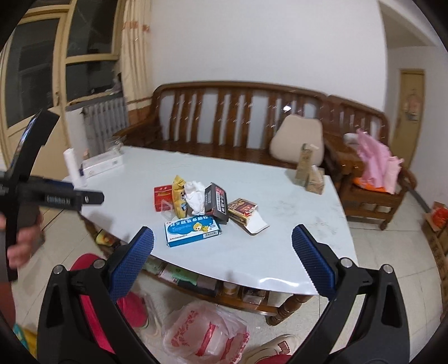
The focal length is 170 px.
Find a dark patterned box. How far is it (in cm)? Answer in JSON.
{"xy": [241, 210], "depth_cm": 38.4}
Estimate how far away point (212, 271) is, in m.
0.29
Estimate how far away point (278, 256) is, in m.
0.31
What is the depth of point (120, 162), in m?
0.64
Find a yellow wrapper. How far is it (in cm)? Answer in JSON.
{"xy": [179, 196], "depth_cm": 38.0}
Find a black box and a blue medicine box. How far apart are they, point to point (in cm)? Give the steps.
Black box: at (215, 202), depth ~ 37.6 cm
Blue medicine box: at (193, 230), depth ~ 34.4 cm
Difference across the image ~ 7.2 cm
Depth difference = 37.6 - 34.4 = 3.2 cm
Total distance = sqrt(difference across the image**2 + depth difference**2) = sqrt(7.2**2 + 3.2**2) = 7.9 cm
